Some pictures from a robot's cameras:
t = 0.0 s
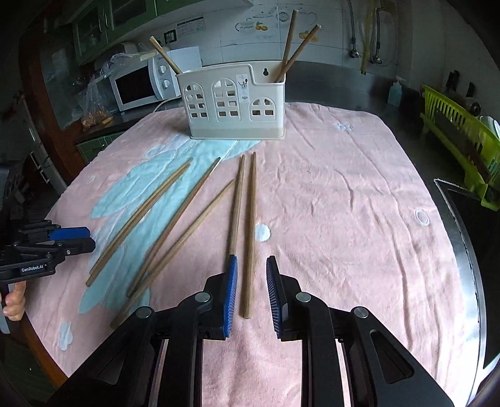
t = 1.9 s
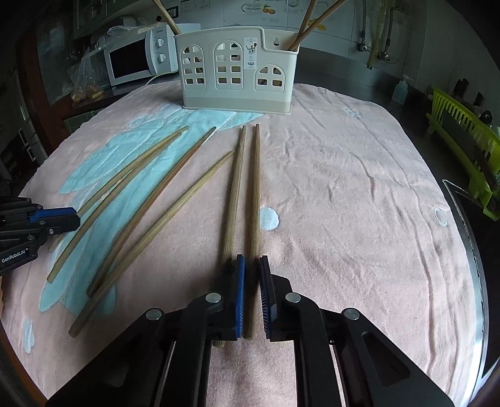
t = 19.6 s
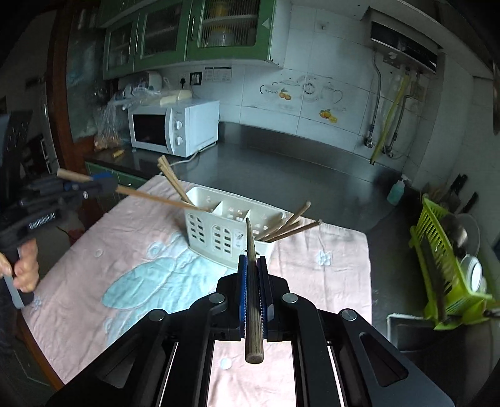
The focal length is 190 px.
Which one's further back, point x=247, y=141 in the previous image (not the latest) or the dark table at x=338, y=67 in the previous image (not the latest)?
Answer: dark table at x=338, y=67 in the previous image (not the latest)
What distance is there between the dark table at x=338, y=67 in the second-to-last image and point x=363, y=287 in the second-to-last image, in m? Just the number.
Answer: 1.054
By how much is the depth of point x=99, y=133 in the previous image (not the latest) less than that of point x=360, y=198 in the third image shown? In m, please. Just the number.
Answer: 0.494
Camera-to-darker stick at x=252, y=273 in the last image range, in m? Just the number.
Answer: 0.112
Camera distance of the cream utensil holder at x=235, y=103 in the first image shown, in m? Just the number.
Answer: 0.293
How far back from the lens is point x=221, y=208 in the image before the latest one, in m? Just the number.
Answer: 0.157
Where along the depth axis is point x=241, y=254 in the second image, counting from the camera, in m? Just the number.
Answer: 0.132
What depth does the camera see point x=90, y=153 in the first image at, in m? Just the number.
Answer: 0.847
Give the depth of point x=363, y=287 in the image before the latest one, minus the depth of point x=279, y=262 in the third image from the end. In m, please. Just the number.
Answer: -0.064
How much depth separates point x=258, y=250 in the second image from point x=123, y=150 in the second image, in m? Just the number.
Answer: 0.086
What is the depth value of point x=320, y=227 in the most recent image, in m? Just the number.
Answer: 0.553
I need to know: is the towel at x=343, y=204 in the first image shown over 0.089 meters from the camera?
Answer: Yes.
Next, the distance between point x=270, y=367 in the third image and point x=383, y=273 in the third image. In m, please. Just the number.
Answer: 0.418
